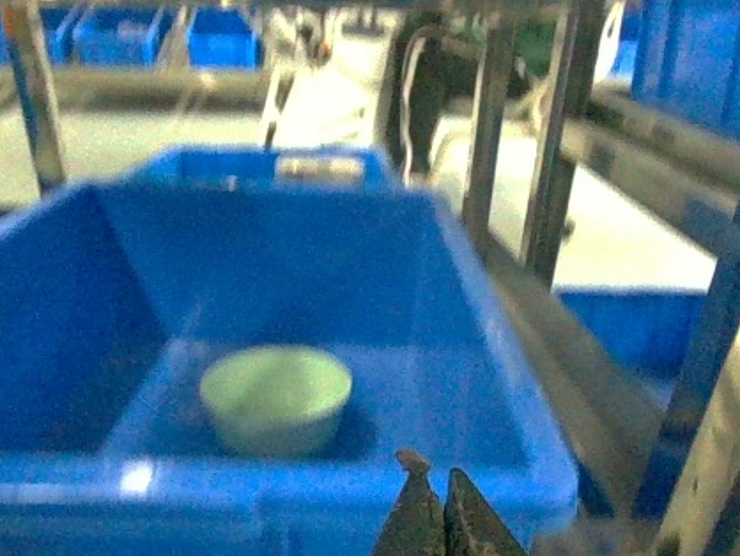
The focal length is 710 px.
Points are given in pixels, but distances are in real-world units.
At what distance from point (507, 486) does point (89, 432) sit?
1.415ft

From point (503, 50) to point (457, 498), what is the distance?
996mm

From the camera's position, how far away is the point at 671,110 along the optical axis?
3.348 feet

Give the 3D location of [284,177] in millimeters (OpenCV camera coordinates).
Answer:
(-120, -141, 1018)

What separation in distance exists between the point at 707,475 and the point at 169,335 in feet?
1.712

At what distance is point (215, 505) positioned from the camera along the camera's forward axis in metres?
0.235

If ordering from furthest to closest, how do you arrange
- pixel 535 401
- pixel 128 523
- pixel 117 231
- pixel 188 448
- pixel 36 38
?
1. pixel 36 38
2. pixel 117 231
3. pixel 188 448
4. pixel 535 401
5. pixel 128 523

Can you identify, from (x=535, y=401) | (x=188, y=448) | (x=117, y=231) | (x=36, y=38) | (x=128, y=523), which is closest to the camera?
(x=128, y=523)

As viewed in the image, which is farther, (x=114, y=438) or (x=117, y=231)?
(x=117, y=231)

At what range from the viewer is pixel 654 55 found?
1.063 meters

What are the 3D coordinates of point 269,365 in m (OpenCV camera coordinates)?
(-0.087, 0.078, 0.618)

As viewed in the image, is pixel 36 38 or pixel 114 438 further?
pixel 36 38

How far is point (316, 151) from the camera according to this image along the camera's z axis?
1106mm

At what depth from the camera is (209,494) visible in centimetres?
23.6

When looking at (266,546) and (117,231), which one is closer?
(266,546)

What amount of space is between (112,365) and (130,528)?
47.8 centimetres

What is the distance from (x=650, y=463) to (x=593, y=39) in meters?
0.661

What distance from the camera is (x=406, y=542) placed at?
7.9 cm

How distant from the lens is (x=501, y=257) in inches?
39.35

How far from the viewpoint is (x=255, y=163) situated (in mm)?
1087

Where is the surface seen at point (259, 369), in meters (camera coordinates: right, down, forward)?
(-0.096, 0.080, 0.615)

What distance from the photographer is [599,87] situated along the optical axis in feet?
3.275

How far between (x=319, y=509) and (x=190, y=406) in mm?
409
